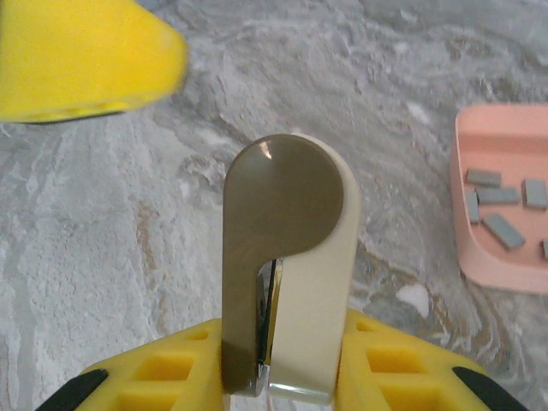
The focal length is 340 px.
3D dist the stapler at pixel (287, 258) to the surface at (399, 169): 9.0 in.
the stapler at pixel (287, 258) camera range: 2.8 in.
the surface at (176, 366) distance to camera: 2.8 in.
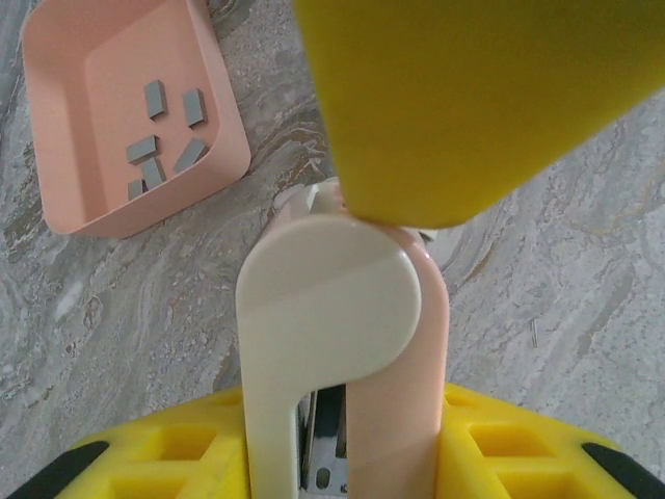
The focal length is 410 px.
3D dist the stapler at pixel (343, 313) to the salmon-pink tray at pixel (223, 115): 7.8 in.
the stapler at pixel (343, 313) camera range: 2.1 in.
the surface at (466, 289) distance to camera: 7.9 in.
